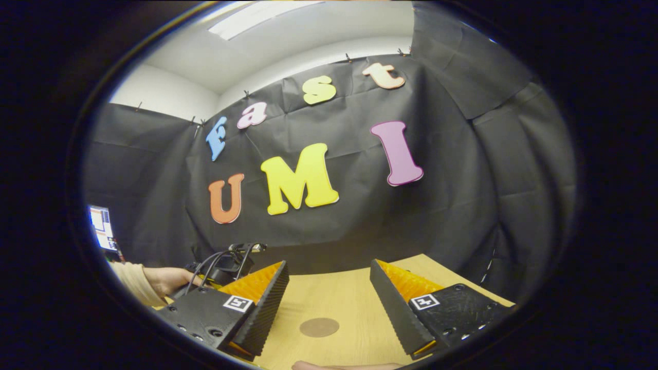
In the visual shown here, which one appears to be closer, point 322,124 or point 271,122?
point 322,124

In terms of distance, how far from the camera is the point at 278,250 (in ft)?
2.22

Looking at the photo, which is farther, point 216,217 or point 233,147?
point 233,147

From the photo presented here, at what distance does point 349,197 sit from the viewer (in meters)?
0.65

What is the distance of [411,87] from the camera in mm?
606

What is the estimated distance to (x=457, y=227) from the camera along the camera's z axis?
1.718ft

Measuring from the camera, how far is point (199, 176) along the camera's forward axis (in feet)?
2.92

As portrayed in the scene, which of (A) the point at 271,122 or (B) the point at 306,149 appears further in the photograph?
(A) the point at 271,122

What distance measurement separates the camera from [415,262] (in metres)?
0.54

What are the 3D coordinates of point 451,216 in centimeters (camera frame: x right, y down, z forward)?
(50.2, 12.6, 53.8)

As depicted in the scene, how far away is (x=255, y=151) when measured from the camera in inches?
33.28

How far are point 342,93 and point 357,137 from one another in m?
0.38

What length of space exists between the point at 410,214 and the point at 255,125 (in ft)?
3.37

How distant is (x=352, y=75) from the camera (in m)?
0.80

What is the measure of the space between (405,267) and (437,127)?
26.79 inches

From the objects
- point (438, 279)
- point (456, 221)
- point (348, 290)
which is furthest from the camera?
point (456, 221)

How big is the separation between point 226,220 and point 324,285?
2.060ft

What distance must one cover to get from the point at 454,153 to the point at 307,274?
893 mm

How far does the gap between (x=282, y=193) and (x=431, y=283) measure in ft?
2.37

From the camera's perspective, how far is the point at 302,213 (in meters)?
0.69

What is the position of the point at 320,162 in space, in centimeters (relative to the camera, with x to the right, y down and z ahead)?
(-4.4, -13.4, 72.3)

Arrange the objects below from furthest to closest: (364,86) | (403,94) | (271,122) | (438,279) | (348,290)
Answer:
(271,122) > (364,86) > (403,94) > (348,290) > (438,279)

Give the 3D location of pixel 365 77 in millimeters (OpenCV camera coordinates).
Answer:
(211, -767, 757)
